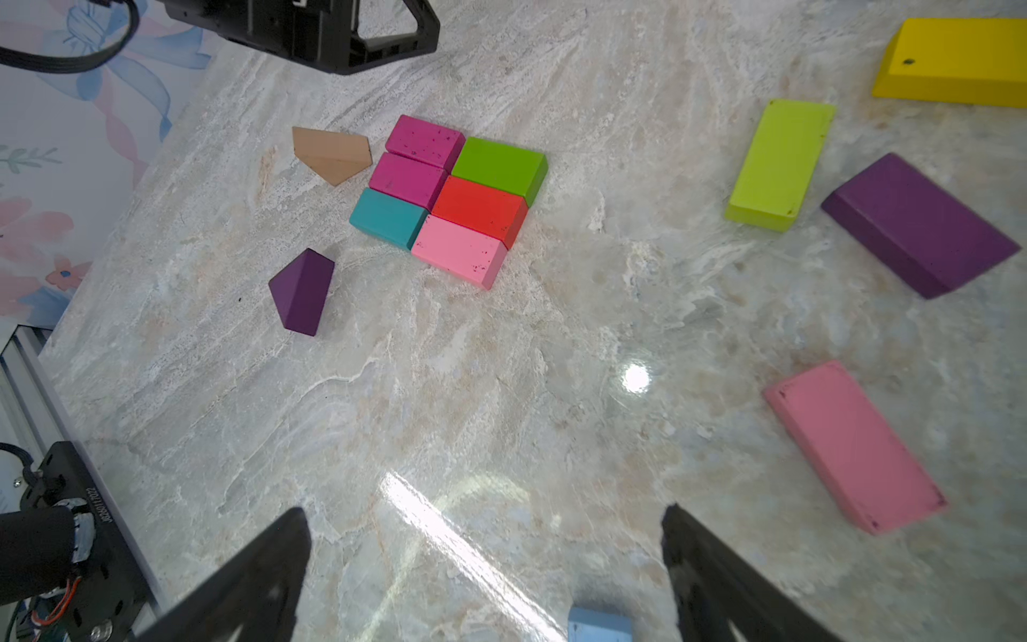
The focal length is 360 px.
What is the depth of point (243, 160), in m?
0.363
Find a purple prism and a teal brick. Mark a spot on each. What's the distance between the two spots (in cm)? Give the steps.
Purple prism: at (297, 286), depth ≈ 26.0 cm
Teal brick: at (383, 217), depth ≈ 26.4 cm
Gap across the image ≈ 7.7 cm
Depth gap = 26.4 - 26.0 = 0.4 cm
Straight-line distance = sqrt(gap across the image^2 + depth gap^2) = sqrt(7.7^2 + 0.4^2) = 7.7 cm
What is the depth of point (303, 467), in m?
0.256
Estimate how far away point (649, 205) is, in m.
0.215
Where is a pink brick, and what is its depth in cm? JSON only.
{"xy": [886, 493], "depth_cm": 14.3}
